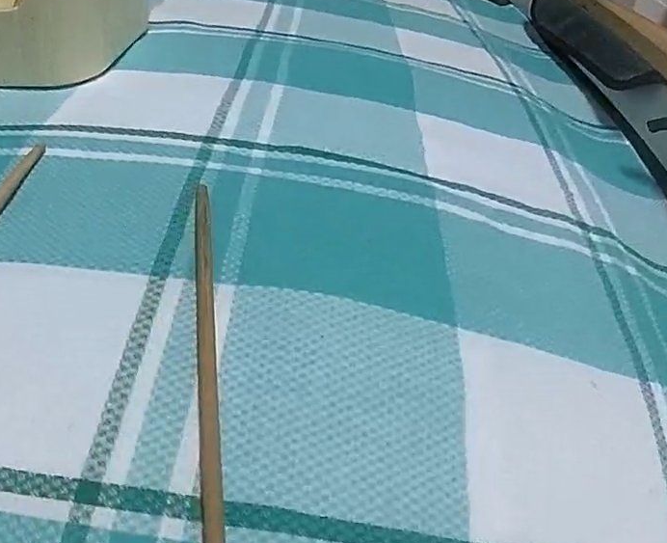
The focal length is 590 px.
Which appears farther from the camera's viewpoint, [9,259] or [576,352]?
[576,352]

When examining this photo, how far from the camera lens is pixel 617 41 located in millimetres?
425

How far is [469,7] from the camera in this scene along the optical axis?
2.019 ft

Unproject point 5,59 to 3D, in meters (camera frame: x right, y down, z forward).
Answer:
(-0.161, -0.126, 0.269)

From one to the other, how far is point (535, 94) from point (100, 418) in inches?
15.53

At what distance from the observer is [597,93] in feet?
1.551

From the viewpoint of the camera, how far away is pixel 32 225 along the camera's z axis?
0.640 feet

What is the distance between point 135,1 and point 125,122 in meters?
0.122

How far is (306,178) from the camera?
0.247m

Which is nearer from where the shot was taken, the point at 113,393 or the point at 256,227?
the point at 113,393

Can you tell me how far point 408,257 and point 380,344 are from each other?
48 millimetres

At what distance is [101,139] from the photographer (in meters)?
0.246

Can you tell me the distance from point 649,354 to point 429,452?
0.401ft

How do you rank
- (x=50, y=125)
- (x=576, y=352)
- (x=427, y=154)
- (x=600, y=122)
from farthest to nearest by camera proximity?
(x=600, y=122)
(x=427, y=154)
(x=50, y=125)
(x=576, y=352)

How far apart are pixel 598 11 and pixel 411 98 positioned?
0.277 m

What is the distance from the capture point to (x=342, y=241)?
8.58 inches

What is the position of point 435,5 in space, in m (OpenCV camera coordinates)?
(0.115, -0.284, 0.574)

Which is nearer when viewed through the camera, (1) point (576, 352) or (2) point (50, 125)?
(1) point (576, 352)

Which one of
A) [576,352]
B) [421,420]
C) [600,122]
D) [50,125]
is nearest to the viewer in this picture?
[421,420]

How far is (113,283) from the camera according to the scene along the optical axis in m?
0.179

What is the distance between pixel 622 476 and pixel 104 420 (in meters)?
0.158

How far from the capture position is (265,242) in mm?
209

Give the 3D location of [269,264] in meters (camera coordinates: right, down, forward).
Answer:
(-0.021, -0.002, 0.200)
